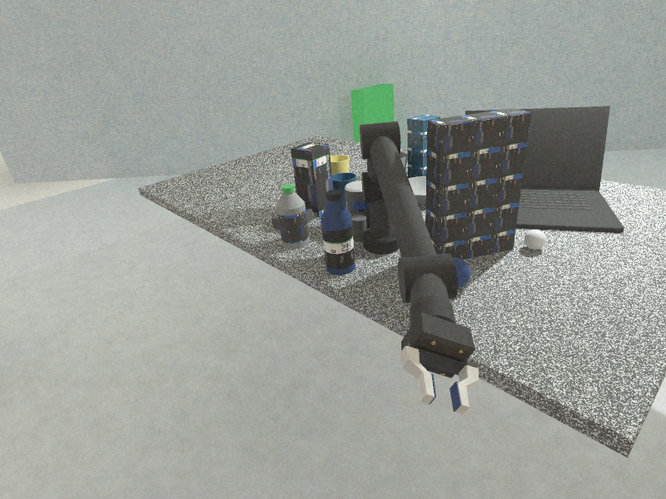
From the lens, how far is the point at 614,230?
90.9 cm

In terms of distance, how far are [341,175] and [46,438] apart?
150.1 cm

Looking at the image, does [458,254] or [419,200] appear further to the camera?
[419,200]

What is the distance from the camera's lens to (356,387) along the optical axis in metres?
1.641

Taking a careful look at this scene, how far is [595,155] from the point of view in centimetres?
108.5

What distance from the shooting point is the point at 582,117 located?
108.0 centimetres

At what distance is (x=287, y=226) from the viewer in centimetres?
95.5

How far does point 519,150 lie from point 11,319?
8.906 ft

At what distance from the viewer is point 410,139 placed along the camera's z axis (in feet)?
4.031

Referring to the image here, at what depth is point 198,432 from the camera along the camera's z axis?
4.983ft

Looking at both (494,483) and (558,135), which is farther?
(494,483)

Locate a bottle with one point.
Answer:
(292,219)

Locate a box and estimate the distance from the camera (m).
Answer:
(312, 175), 1.079 m

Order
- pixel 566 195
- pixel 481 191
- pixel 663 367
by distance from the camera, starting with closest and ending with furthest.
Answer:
pixel 663 367 < pixel 481 191 < pixel 566 195

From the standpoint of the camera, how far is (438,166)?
2.507 feet

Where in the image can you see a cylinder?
[359, 227]

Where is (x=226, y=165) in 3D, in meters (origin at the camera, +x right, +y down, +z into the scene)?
(-0.443, -0.353, 1.709)

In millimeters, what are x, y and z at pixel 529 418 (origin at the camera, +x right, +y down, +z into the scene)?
(694, 599, 1447)

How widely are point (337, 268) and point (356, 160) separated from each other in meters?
0.840

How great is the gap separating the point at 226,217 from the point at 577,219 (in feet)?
3.002
